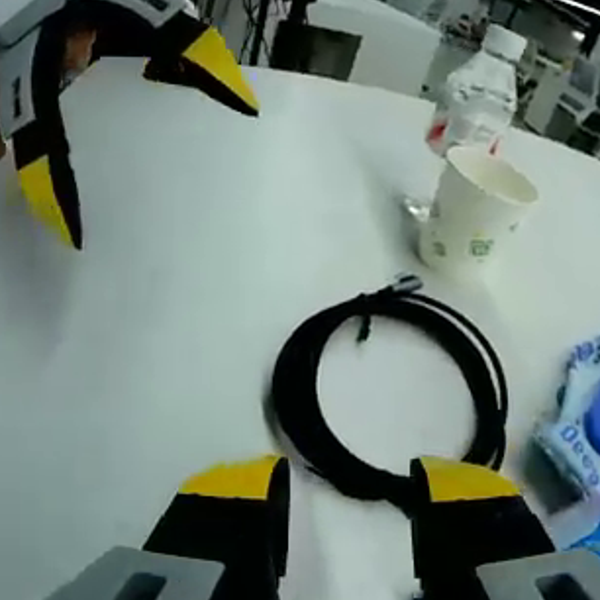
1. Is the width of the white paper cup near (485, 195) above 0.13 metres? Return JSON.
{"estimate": false}
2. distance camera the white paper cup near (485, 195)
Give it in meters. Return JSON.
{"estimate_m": 0.255}
